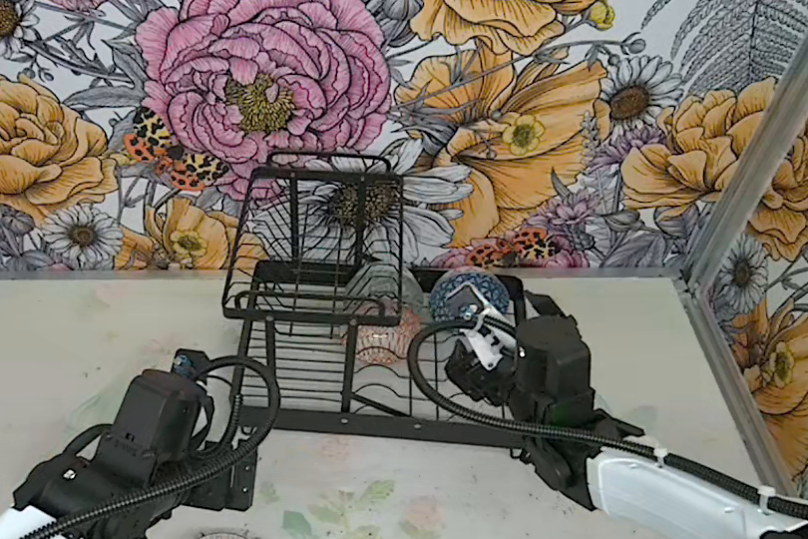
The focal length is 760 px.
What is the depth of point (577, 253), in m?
1.263
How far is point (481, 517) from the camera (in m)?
0.975
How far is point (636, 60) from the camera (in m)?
1.002
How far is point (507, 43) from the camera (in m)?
0.979
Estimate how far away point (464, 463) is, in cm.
102.0
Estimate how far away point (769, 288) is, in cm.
110.8
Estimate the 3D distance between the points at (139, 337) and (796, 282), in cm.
94.3
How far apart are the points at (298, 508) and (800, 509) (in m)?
0.589
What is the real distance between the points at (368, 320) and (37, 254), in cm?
66.1
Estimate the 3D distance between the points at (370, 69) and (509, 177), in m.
0.280
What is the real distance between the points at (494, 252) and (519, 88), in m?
0.298
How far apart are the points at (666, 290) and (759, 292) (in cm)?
13.9
